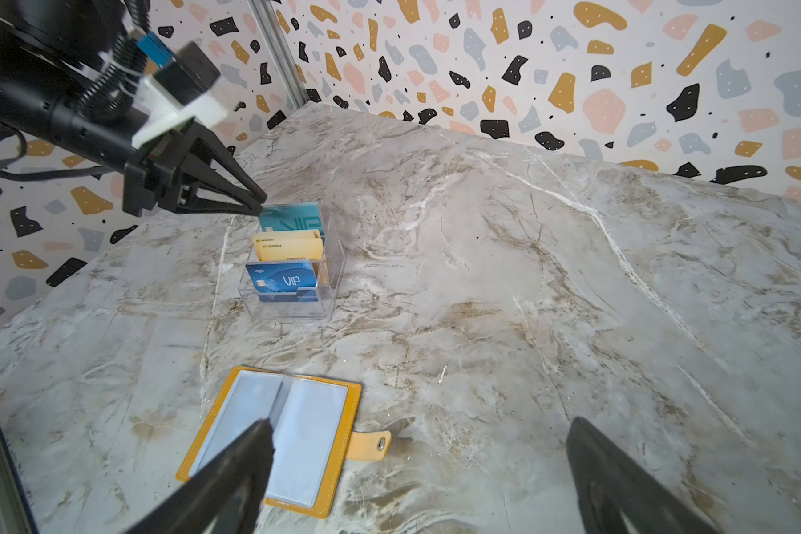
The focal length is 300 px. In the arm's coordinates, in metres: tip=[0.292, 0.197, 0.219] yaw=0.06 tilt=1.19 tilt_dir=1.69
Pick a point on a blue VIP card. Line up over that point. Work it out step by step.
Blue VIP card: at (283, 217)
Going straight down, the gripper lands at: (456, 500)
Error right in the picture ~ -0.196 m
Error up in the picture ~ 0.273 m
Picture right, in the arm's axes = (cos(yaw), sin(yaw)) = (cos(0.06), sin(0.06)) = (0.998, 0.060)
Picture up, in the arm's axes = (-sin(yaw), cos(yaw)) = (-0.060, 0.998)
Move = error right * picture right + error up * picture up = -0.196 * (0.998, 0.060) + 0.273 * (-0.060, 0.998) = (-0.212, 0.261) m
Target = tip + move = (0.292, 0.197) + (-0.212, 0.261) = (0.080, 0.458) m
Distance to move = sqrt((-0.212)**2 + 0.261**2) = 0.336 m
Lined up before the move (within 0.02 m)? 0.336 >= 0.02, so no
